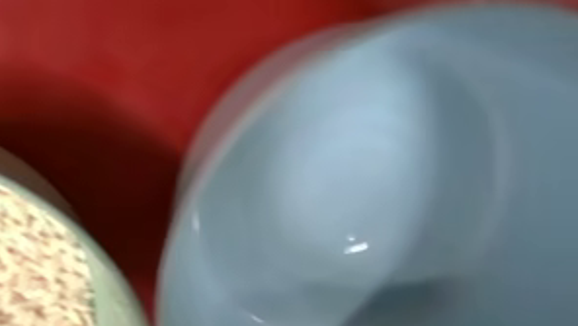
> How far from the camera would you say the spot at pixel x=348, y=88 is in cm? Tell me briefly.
The depth is 16.5 centimeters.
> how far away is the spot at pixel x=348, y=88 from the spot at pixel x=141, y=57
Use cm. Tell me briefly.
My estimate is 5.3 centimeters.
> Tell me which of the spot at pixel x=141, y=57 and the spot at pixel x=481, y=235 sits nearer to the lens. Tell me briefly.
The spot at pixel x=141, y=57 is the nearer one.
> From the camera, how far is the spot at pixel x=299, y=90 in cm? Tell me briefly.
The camera is 16.1 centimeters from the spot at pixel x=299, y=90.
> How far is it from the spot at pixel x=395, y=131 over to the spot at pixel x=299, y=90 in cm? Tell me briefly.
I get 3.0 centimeters.
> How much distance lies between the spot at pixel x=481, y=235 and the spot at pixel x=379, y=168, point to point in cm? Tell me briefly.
roughly 3.4 centimeters
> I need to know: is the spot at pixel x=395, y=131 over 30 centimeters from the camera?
No.
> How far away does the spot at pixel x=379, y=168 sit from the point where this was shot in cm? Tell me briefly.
That's 17.7 centimeters.
